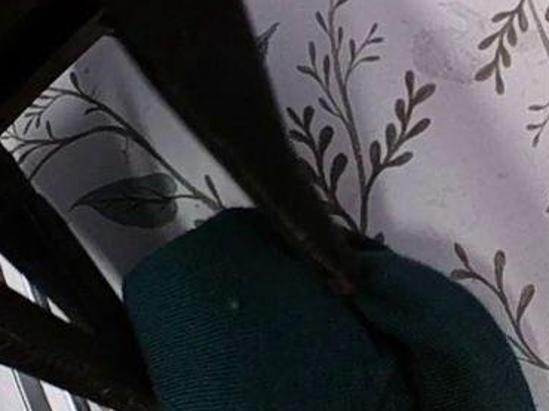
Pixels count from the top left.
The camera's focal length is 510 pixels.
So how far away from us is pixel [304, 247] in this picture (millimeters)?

85 millimeters.

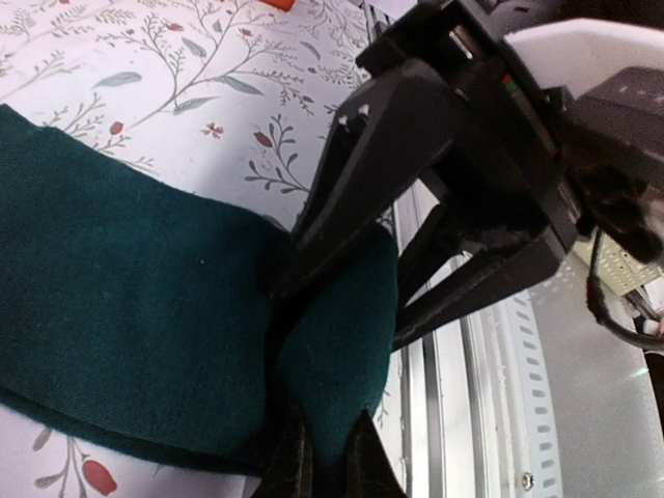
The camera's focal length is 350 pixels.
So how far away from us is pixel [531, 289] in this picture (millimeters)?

236 millimeters.

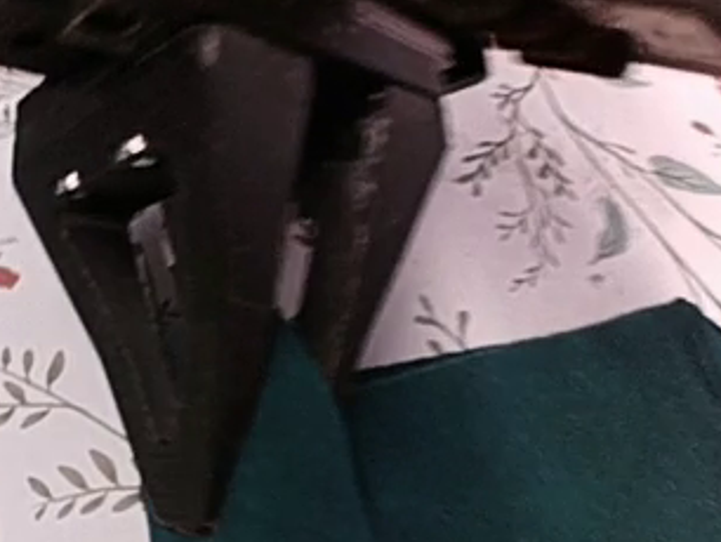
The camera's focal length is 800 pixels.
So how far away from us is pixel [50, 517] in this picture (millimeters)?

141 millimeters.

